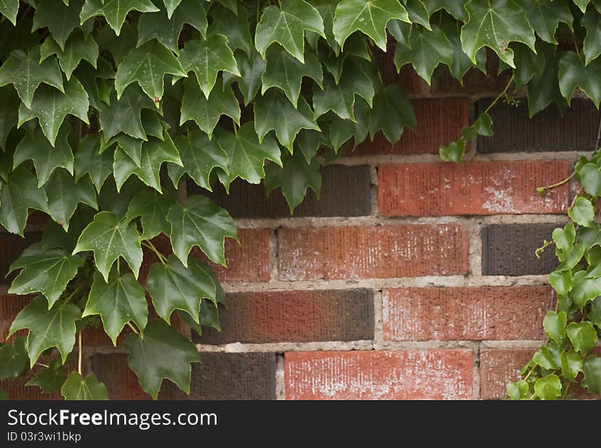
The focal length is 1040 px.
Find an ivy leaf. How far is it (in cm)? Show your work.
Pixel: (161, 357)
Opposite edges: (132, 334), (189, 380)
Apparent size = √((189 - 132)² + (380 - 334)²) = 73 px
True size ≈ 7.6 cm
Distance from the camera = focal length × true size / apparent size = 1040 × 7.6 / 73 = 108.3 cm
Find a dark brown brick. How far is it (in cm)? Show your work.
Pixel: (330, 203)
Opposite edges: (190, 193), (369, 192)
Apparent size = √((369 - 190)² + (193 - 192)²) = 179 px
True size ≈ 19.1 cm
Distance from the camera = focal length × true size / apparent size = 1040 × 19.1 / 179 = 111.0 cm
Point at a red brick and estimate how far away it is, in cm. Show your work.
Pixel: (472, 188)
Opposite edges: (379, 190), (567, 186)
Apparent size = √((567 - 379)² + (190 - 186)²) = 188 px
True size ≈ 20.0 cm
Distance from the camera = focal length × true size / apparent size = 1040 × 20.0 / 188 = 110.6 cm
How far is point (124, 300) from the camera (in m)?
1.036
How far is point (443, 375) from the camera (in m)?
1.125
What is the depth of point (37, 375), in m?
1.099
